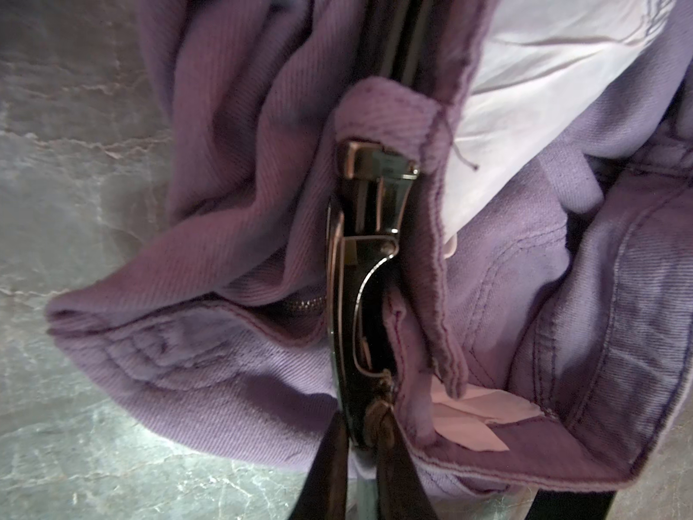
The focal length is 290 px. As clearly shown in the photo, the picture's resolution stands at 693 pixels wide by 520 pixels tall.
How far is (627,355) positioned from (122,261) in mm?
228

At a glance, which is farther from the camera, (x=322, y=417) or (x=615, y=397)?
(x=615, y=397)

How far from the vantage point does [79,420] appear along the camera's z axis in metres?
0.119

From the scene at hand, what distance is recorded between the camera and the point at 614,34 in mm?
84

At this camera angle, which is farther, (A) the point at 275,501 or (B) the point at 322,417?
(A) the point at 275,501

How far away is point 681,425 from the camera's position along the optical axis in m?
0.242

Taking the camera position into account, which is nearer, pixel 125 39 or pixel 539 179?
pixel 125 39

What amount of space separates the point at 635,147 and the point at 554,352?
0.110 m

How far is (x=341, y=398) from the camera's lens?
83mm

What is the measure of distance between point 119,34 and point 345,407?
0.441 ft

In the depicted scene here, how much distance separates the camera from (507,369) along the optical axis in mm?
169

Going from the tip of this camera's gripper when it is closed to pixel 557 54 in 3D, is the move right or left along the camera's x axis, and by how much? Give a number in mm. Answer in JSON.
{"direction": "right", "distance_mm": 55}

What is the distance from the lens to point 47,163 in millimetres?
103

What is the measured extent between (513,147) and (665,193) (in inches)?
4.21

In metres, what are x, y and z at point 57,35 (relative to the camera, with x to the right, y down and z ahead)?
(-0.092, -0.067, 0.097)

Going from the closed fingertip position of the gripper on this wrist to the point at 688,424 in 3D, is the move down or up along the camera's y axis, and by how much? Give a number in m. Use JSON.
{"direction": "down", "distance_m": 0.090}

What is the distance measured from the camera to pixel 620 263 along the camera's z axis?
13.6cm

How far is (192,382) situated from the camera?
0.330ft

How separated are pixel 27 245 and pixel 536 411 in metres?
0.230

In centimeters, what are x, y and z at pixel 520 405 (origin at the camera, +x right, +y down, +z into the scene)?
(9.0, 7.1, 14.6)

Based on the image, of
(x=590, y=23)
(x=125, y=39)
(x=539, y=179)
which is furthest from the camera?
(x=539, y=179)

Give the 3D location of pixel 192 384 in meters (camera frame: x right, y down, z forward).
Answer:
(-0.051, 0.039, 0.100)

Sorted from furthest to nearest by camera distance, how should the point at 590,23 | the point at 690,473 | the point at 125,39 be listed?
the point at 690,473
the point at 125,39
the point at 590,23

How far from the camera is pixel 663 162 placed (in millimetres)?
138

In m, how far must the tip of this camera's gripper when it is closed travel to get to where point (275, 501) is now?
0.092

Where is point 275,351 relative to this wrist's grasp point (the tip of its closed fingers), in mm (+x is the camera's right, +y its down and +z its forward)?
(-31, -19, 11)
